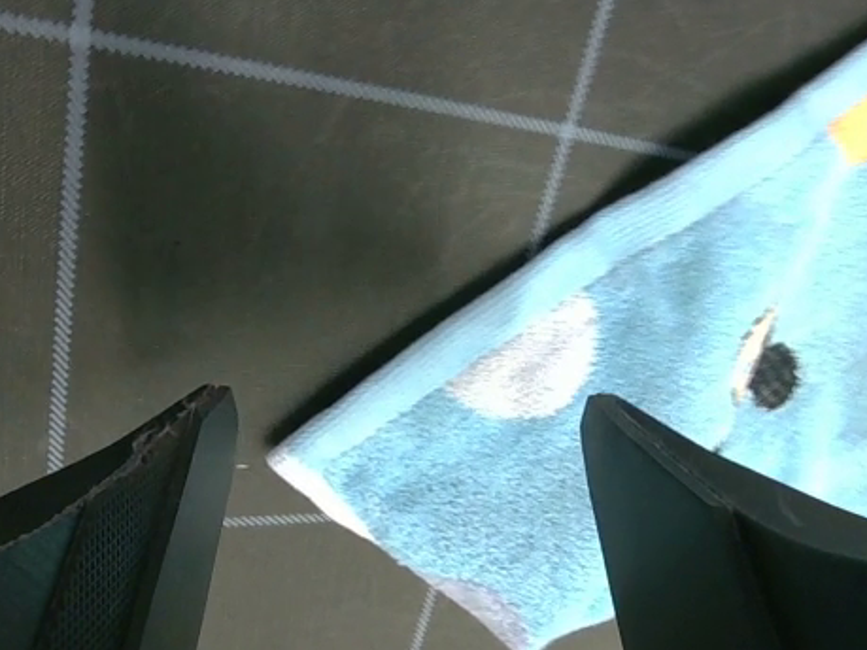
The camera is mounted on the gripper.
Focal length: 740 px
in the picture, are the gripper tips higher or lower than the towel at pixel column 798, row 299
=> Lower
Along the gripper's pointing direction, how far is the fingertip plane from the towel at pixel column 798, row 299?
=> 0.061 m
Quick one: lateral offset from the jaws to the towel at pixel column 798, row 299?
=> Right: 0.113 m
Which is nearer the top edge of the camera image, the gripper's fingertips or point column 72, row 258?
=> Point column 72, row 258
